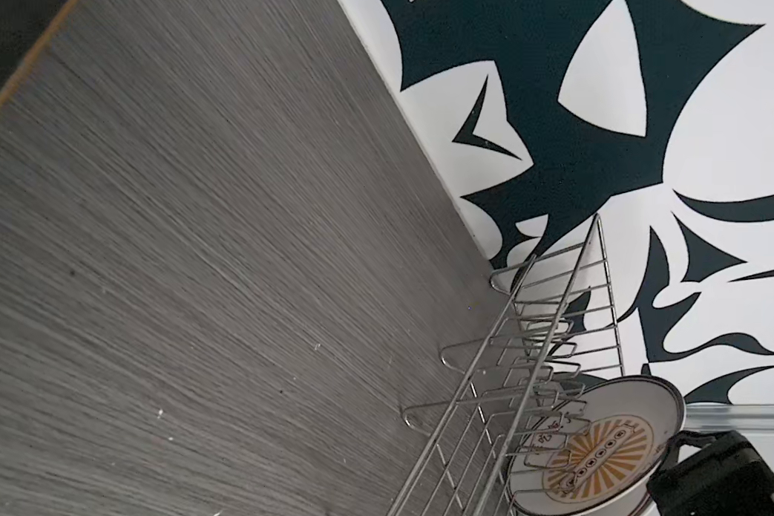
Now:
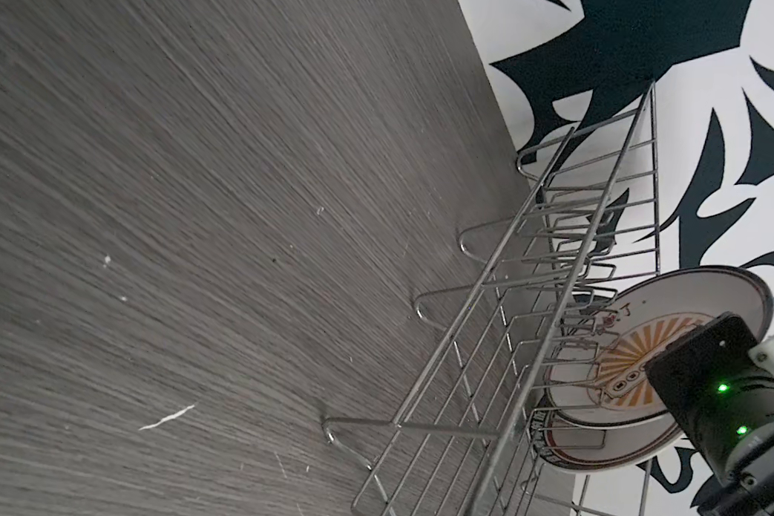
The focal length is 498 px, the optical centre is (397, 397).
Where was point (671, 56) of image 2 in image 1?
[608, 190]
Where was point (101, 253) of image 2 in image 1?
[156, 408]
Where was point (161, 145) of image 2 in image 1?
[199, 324]
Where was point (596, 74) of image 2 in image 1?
[548, 204]
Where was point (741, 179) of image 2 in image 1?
[685, 277]
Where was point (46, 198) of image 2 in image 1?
[122, 377]
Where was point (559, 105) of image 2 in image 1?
[521, 225]
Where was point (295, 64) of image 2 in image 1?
[296, 243]
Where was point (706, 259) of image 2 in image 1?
[667, 341]
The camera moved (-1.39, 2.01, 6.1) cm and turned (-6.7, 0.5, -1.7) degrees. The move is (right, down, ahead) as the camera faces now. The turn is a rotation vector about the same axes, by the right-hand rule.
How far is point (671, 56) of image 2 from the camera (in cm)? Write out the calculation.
Same point in image 1: (608, 190)
Lens distortion: small, but non-square pixels can throw off triangulation
Estimated depth: about 40.7 cm
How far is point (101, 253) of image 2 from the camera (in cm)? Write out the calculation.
Same point in image 1: (156, 408)
Lens distortion: small, but non-square pixels can throw off triangulation
Estimated depth: about 16.8 cm
